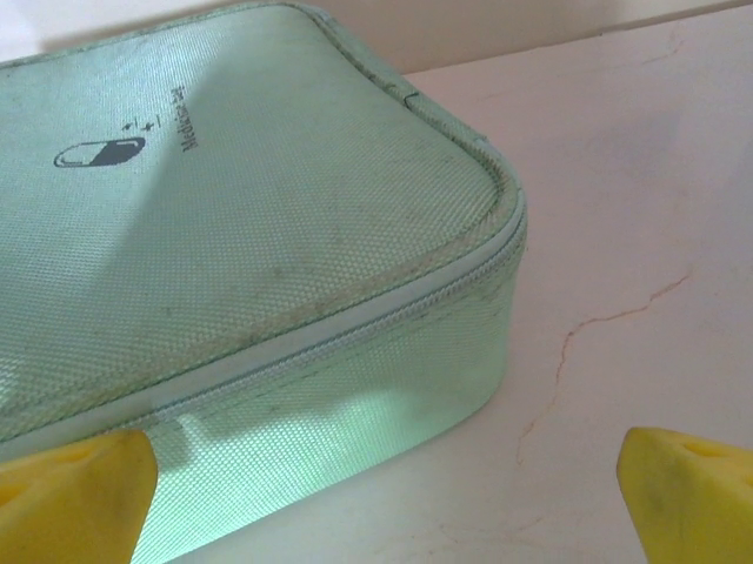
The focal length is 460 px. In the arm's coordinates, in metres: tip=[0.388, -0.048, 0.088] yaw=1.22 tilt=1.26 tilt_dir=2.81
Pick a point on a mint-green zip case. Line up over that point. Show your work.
Mint-green zip case: at (235, 212)
Spot straight below the gripper: (406, 562)
Offset right in the image: about -0.040 m
Offset up in the image: about 0.064 m
Image right, in the arm's axes = (cos(yaw), sin(yaw)) = (cos(1.22), sin(1.22)) = (0.344, 0.939)
Image up, in the arm's axes = (-sin(yaw), cos(yaw)) = (-0.939, 0.344)
Move = offset right * image right + offset up * image up = -0.040 * (0.344, 0.939) + 0.064 * (-0.939, 0.344) = (-0.074, -0.016) m
New position = tip + move = (0.388, -0.048) + (-0.074, -0.016) = (0.314, -0.064) m
Length of the move = sqrt((-0.074)^2 + (-0.016)^2) = 0.076 m
Already lined up (within 0.02 m)? 0.076 >= 0.02, so no
